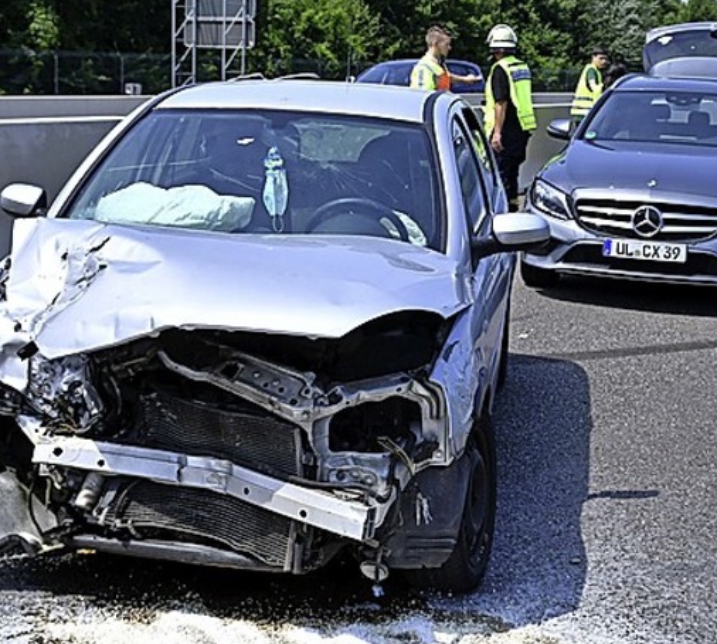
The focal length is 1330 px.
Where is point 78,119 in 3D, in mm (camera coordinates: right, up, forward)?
(-2306, 1664, 10853)

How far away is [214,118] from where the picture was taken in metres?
5.57

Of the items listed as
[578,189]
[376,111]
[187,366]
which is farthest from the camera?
[578,189]

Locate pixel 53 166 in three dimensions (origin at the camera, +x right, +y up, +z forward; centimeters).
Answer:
(-240, 122, 1035)

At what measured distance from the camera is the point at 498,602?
4.44 meters

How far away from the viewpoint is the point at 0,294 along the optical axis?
436 cm

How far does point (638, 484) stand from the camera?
582 cm

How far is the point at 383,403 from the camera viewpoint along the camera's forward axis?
4123 millimetres

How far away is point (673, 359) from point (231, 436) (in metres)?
4.89

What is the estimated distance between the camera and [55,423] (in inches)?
157

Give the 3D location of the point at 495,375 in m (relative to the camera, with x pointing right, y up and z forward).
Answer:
(0.61, -0.24, 5.92)

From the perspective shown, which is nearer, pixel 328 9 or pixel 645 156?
pixel 645 156

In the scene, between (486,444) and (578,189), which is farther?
(578,189)

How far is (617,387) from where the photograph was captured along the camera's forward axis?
7520 mm

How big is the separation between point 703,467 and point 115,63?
32205 mm

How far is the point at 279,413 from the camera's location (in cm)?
390

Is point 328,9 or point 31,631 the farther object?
point 328,9

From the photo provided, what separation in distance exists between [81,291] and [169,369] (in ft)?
1.23

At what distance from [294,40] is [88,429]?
48975mm

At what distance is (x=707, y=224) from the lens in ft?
30.7

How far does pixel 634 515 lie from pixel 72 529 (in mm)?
2396

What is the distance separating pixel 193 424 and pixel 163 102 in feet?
7.29

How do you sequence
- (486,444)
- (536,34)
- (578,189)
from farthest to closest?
(536,34) → (578,189) → (486,444)
